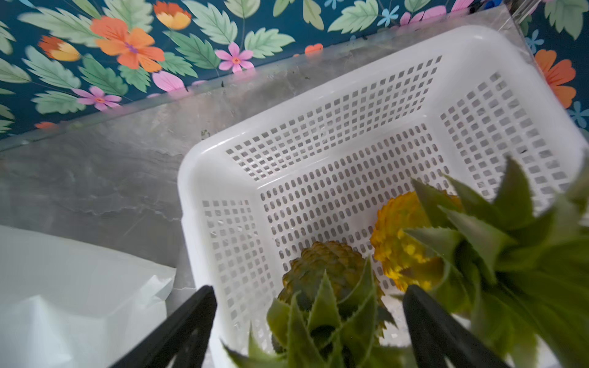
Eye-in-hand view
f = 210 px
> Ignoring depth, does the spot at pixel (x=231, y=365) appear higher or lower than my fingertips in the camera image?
lower
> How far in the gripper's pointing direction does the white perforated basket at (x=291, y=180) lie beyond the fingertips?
about 8.0 in
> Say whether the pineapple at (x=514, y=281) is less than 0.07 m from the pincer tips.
no
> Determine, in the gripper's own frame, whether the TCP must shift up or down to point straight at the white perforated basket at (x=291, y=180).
down
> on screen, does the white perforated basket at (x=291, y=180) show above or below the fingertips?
above
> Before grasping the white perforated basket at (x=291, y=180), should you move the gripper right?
no
